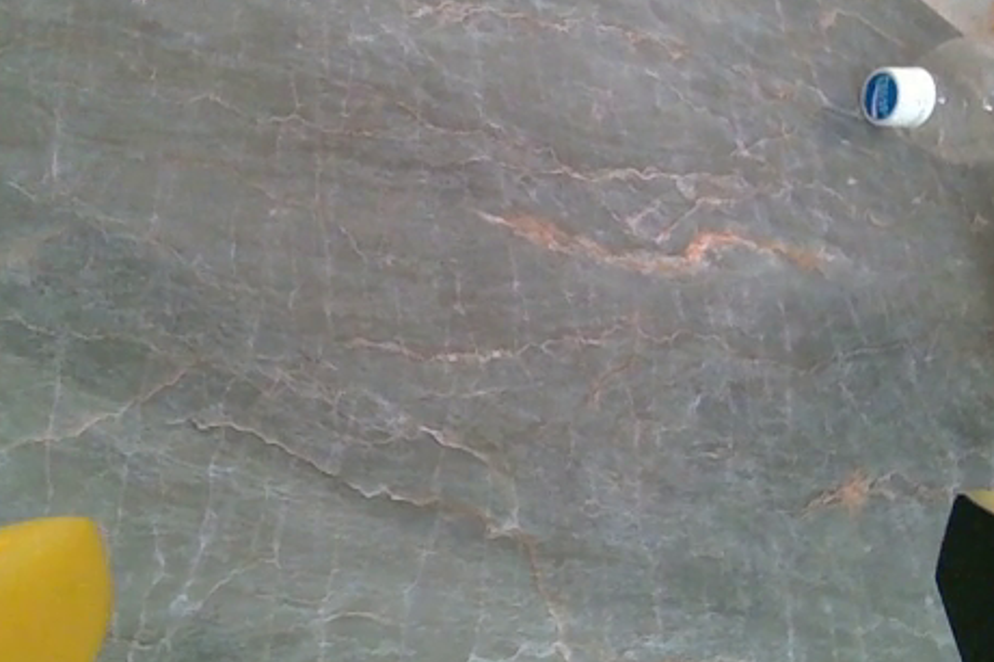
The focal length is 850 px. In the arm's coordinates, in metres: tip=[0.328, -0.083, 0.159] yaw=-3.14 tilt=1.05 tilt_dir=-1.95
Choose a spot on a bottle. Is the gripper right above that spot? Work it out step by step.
Bottle: at (984, 98)
Going straight down, the gripper lands at: (201, 609)
Offset right in the picture ≈ 0.331 m
Offset up in the picture ≈ 0.241 m
Picture right, in the arm's axes = (cos(yaw), sin(yaw)) = (cos(-3.14), sin(-3.14)) = (-1.000, -0.002)
Picture up, in the arm's axes = (-sin(yaw), cos(yaw)) = (0.002, -1.000)
Move = offset right * picture right + offset up * picture up = 0.331 * (-1.000, -0.002) + 0.241 * (0.002, -1.000) = (-0.331, -0.242) m
Goal = tip + move = (0.328, -0.083) + (-0.331, -0.242) = (-0.003, -0.325) m
Distance to move = sqrt((-0.331)^2 + (-0.242)^2) = 0.410 m
Lined up (within 0.02 m)? 0.410 >= 0.02, so no
